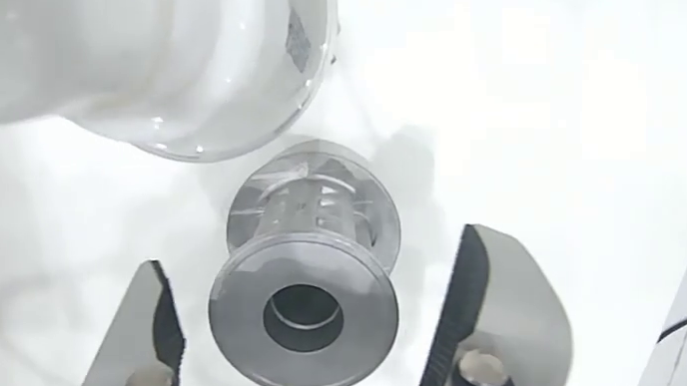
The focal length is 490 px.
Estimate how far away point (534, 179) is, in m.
0.162
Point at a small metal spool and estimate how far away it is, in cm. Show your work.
Position in the image: (305, 314)
Opposite edges: (224, 266), (390, 270)
Span in the image = √((390 - 224)² + (270 - 266)²) = 166 px
Physical span ≈ 3.8 cm
Depth = focal length × physical span / span in the image = 490 × 3.8 / 166 = 11.2 cm
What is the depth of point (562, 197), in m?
0.165
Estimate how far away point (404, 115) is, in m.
0.156
